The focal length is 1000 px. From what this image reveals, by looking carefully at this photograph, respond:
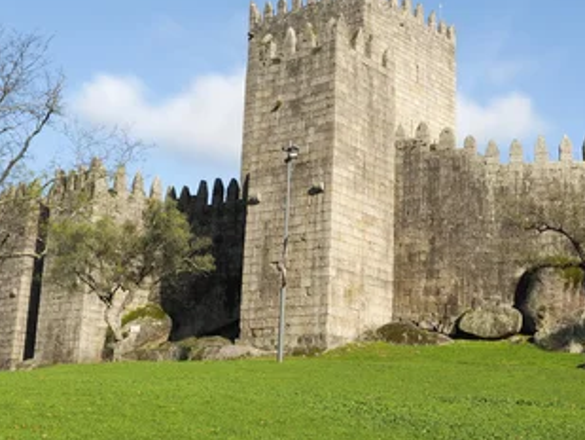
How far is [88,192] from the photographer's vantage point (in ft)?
140

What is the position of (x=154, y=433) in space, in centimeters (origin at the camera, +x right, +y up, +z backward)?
(-198, -308, -1484)

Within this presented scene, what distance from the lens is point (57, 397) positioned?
18.5 m

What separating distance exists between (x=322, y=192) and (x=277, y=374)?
37.9 feet

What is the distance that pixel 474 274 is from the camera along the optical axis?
120 ft

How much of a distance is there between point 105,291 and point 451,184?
1333 centimetres

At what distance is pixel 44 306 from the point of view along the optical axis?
43918 millimetres

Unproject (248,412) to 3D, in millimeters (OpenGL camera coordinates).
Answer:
(-719, -3242, -17126)

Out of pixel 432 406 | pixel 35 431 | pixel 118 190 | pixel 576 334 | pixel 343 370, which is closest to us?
pixel 35 431

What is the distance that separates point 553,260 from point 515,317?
2.48 m

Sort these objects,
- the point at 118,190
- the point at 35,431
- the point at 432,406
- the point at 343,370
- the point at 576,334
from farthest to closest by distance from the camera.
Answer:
the point at 118,190, the point at 576,334, the point at 343,370, the point at 432,406, the point at 35,431

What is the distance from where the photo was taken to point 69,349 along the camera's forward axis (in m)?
42.0

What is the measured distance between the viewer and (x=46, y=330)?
1705 inches

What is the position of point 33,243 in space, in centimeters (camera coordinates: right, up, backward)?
(-1143, -103, -4592)

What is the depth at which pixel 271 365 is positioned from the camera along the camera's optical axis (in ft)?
87.9

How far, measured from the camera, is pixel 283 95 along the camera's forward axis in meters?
36.3

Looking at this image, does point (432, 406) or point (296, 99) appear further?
point (296, 99)

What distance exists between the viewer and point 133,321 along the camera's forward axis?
41278 mm

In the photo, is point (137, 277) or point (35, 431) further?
point (137, 277)

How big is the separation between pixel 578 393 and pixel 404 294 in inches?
650

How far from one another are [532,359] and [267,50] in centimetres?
1517

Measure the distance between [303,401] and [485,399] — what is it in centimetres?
369
